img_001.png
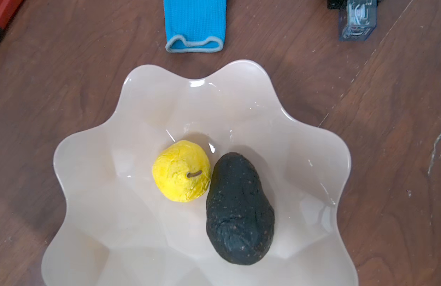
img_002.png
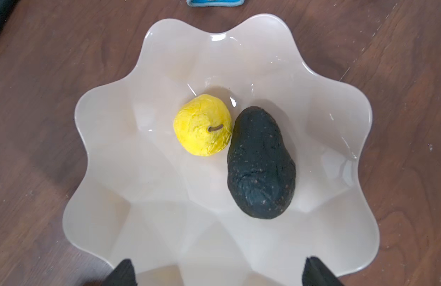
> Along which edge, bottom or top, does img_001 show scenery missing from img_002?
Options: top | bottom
top
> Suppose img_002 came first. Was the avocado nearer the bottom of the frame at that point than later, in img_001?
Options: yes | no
no
